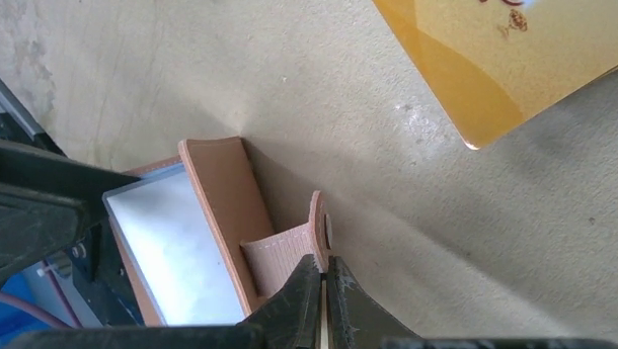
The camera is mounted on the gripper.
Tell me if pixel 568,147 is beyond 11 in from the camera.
no

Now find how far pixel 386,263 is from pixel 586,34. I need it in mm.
115 mm

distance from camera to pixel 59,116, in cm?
38.0 cm

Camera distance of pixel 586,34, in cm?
9.0 cm

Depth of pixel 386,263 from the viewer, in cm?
18.0 cm

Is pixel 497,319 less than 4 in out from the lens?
no

